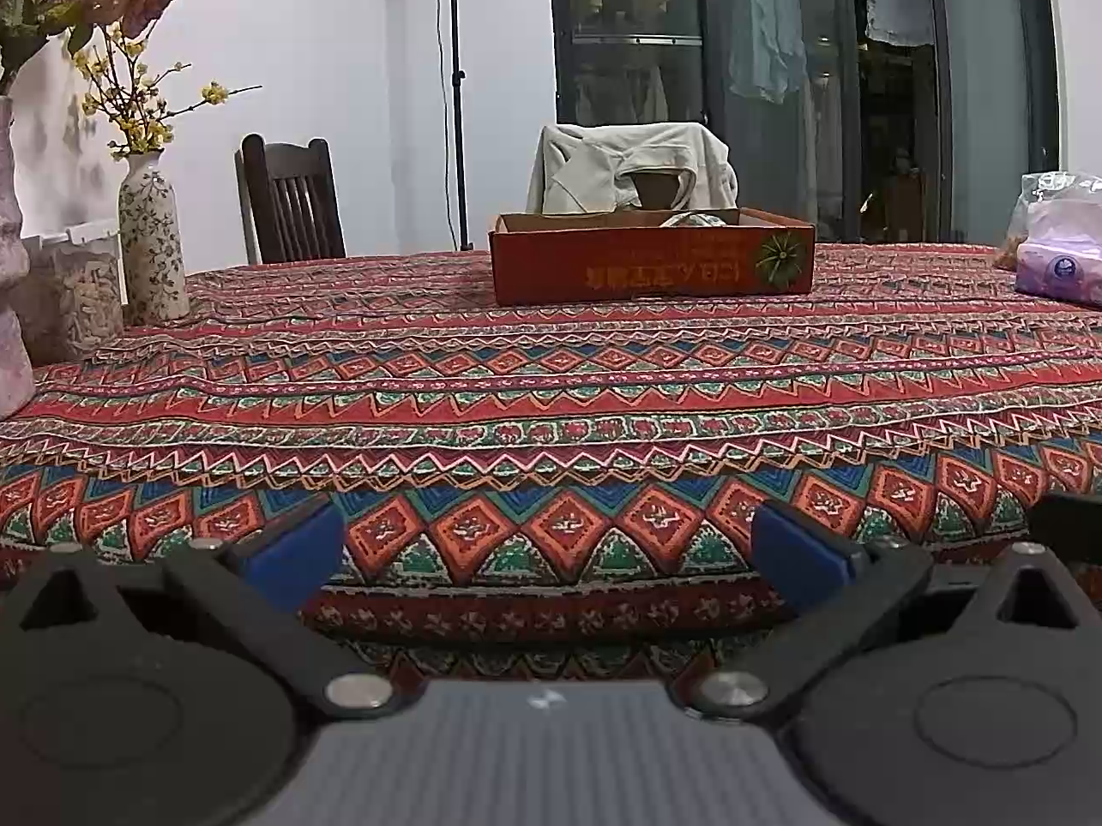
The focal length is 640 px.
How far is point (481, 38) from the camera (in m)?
2.074
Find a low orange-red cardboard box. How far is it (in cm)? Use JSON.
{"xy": [653, 266], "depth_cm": 61.2}
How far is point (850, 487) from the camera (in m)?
0.254
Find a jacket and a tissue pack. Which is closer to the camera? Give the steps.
Jacket: at (632, 167), depth ≈ 158.1 cm
Tissue pack: at (1069, 270), depth ≈ 55.6 cm
Depths: 55.6 < 158.1
Closer to the camera: tissue pack
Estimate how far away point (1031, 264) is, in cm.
59.8
